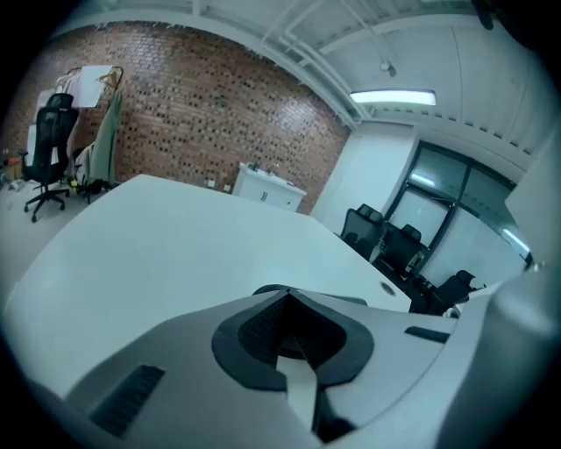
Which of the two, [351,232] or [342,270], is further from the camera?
[351,232]

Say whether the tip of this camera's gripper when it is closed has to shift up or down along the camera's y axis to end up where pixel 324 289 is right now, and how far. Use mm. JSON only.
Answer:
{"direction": "down", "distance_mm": 78}

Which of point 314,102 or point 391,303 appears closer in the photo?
point 391,303

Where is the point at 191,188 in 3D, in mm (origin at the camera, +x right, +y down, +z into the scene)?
(-305, -118, 367)

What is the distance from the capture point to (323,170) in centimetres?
262.0

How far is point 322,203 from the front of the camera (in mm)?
2863

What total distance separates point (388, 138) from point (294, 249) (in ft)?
9.22

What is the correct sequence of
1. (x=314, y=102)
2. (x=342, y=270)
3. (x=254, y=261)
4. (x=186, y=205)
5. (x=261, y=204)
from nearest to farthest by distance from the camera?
(x=254, y=261) → (x=186, y=205) → (x=342, y=270) → (x=261, y=204) → (x=314, y=102)

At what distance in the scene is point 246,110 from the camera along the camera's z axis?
1.47m

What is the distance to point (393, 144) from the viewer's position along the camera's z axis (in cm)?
171.4

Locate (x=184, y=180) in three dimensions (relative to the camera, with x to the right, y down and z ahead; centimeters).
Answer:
(-144.0, -63.1, 155.7)

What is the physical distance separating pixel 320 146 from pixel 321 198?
3.596 feet

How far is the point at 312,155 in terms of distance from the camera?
2320mm

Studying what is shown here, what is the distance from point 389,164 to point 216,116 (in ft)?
8.93

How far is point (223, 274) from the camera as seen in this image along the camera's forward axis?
0.610ft

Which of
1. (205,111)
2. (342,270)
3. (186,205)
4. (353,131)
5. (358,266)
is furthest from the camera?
(353,131)

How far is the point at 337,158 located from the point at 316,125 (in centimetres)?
85.6

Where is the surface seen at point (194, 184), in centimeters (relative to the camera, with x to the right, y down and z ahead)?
(-133.5, -58.3, 165.6)

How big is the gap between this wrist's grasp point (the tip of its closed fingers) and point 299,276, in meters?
0.16

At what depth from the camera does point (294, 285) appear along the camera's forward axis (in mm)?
229

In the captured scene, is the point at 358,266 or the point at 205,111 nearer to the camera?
the point at 358,266

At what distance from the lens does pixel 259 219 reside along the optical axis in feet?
1.31

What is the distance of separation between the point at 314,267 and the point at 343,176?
8.789ft

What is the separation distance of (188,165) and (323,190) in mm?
2577

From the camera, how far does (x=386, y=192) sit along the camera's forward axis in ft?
5.99

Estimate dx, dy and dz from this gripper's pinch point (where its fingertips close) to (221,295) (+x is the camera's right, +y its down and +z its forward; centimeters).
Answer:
(-9.5, 4.1, 4.5)

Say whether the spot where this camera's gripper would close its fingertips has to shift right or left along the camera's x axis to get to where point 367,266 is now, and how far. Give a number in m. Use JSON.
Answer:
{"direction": "right", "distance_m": 0.298}
